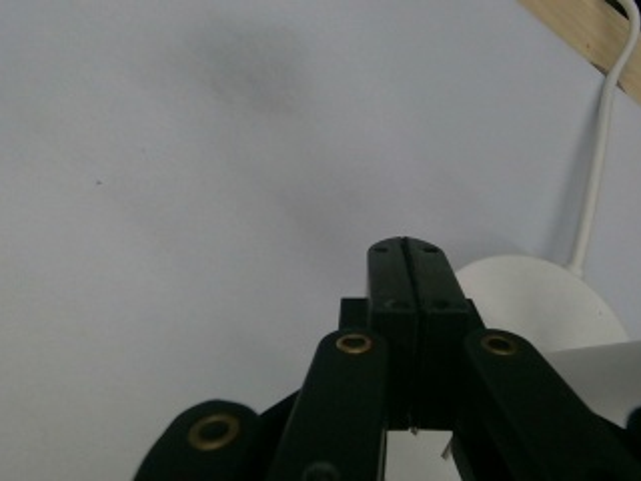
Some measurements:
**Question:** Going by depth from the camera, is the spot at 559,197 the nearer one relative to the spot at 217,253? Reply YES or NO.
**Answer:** NO

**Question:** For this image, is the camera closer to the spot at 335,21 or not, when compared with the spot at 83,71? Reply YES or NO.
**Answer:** NO

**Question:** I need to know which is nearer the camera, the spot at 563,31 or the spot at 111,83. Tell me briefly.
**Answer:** Looks like the spot at 111,83.

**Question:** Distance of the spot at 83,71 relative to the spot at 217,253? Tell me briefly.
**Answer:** approx 10 centimeters

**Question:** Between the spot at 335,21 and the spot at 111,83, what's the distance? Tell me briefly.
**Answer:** 11 centimeters

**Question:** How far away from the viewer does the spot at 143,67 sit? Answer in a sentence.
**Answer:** That's 20 centimeters.

